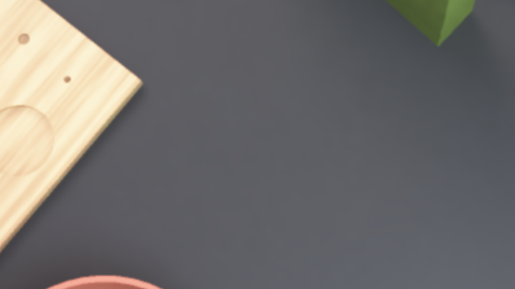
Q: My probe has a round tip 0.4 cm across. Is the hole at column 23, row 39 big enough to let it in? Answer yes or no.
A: Yes
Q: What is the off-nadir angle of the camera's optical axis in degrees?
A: 12
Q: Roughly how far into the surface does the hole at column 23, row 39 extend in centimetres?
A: 0.4
